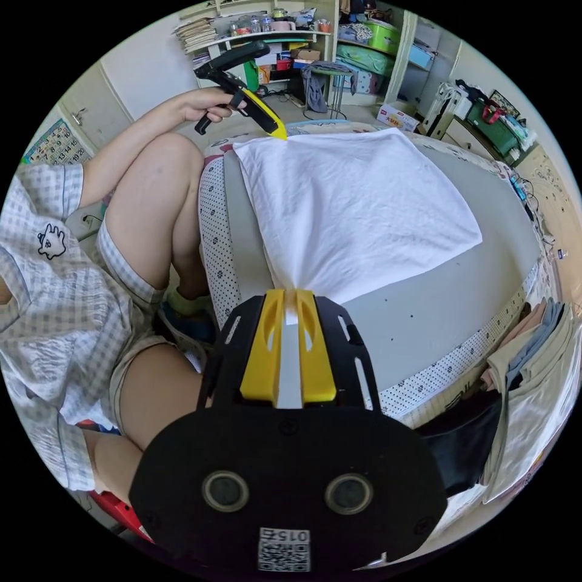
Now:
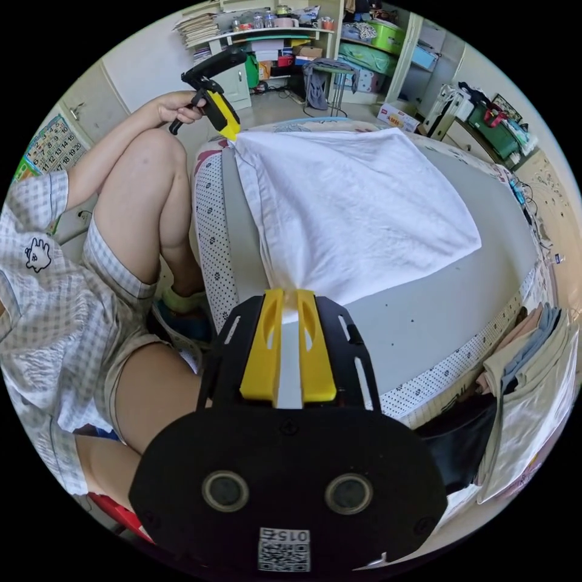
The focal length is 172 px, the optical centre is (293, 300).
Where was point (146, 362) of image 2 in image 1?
[151, 361]
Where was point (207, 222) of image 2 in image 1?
[210, 223]
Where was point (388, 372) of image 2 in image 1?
[391, 368]
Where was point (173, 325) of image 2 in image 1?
[178, 326]
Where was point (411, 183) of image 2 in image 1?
[410, 182]
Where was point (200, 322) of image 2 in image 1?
[204, 323]
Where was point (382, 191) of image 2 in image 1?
[381, 190]
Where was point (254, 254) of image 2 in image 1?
[257, 253]
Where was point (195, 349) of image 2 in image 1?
[199, 349]
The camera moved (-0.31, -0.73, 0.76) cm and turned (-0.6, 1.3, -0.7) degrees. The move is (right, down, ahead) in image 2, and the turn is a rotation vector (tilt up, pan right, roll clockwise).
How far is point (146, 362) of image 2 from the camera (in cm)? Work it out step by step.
Same point in image 1: (151, 361)
Lens distortion: too large to triangulate
Depth: about 31.2 cm
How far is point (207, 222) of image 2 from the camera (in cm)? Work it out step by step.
Same point in image 1: (210, 223)
Lens distortion: too large to triangulate
Depth: about 32.9 cm
